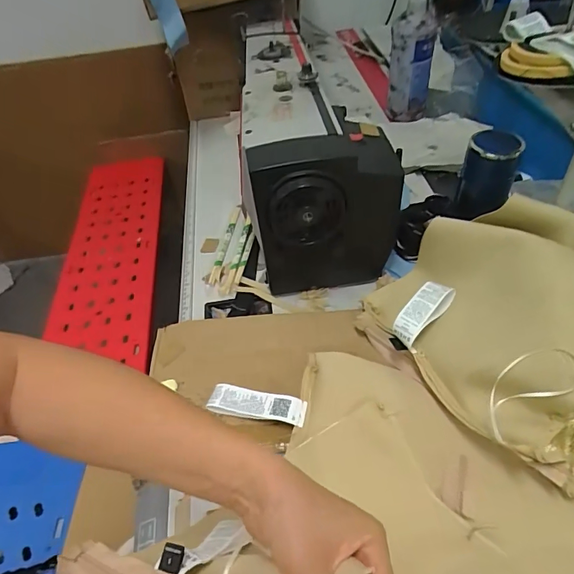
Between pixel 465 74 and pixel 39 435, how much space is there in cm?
145.1

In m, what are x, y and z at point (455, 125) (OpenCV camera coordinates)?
(0.355, -0.340, 0.894)

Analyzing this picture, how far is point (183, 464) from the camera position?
0.929 ft

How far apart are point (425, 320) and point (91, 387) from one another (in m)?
0.356

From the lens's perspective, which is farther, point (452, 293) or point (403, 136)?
point (403, 136)

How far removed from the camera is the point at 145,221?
129.1 centimetres

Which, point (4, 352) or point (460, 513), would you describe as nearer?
point (4, 352)

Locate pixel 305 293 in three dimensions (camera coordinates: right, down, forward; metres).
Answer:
(0.027, 0.009, 0.635)

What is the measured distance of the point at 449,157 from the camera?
86.1cm

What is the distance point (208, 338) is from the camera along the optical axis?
574mm

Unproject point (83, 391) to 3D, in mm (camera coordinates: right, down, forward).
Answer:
(-136, 70, 283)

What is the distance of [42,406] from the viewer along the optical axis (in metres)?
0.281

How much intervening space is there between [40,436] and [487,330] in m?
0.423

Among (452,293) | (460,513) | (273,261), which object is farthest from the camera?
(273,261)

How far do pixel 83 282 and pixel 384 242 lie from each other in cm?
88.4

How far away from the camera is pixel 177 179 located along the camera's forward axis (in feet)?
4.833

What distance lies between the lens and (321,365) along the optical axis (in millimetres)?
516

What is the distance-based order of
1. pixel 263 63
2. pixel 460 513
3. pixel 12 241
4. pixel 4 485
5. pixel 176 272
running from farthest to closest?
pixel 12 241 → pixel 176 272 → pixel 4 485 → pixel 263 63 → pixel 460 513

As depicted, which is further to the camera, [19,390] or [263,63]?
[263,63]

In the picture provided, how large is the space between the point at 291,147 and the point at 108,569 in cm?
45.2

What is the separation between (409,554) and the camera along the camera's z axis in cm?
35.2

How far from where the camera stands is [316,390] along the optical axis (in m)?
0.497

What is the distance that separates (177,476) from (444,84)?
1.171 metres
